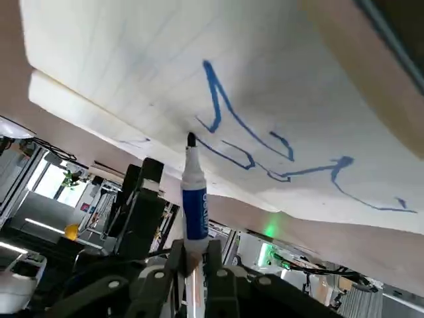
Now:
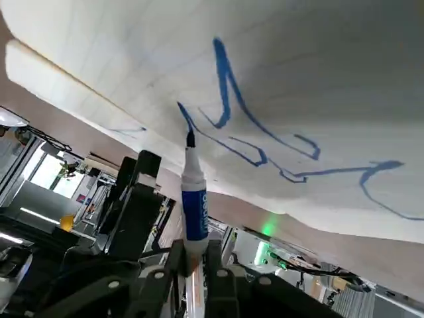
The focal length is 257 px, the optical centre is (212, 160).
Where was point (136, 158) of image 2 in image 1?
[140, 165]
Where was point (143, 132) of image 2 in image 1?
[147, 142]
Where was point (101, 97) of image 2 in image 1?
[110, 112]
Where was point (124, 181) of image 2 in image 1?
[130, 187]
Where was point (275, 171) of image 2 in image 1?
[263, 172]
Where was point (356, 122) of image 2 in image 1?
[315, 131]
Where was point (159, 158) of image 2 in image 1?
[162, 164]
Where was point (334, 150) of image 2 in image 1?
[305, 152]
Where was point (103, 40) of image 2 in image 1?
[115, 71]
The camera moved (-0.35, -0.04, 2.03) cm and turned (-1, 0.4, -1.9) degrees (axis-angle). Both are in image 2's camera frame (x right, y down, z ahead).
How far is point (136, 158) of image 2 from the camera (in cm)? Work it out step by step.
Same point in image 1: (140, 165)
Lens distortion: small
Without the rotation = (140, 165) rotated by (1, -0.4, 1.9) degrees = (138, 158)
Parallax in x = 138 - 136 = 2 px, too small to triangulate
Estimated depth ~ 38.6 cm
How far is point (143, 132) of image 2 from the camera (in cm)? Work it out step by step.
Same point in image 1: (147, 142)
Lens distortion: small
Without the rotation = (147, 142) rotated by (1, -0.4, 1.9) degrees = (146, 135)
Parallax in x = 146 - 143 = 3 px, too small to triangulate
Estimated depth ~ 15.9 cm
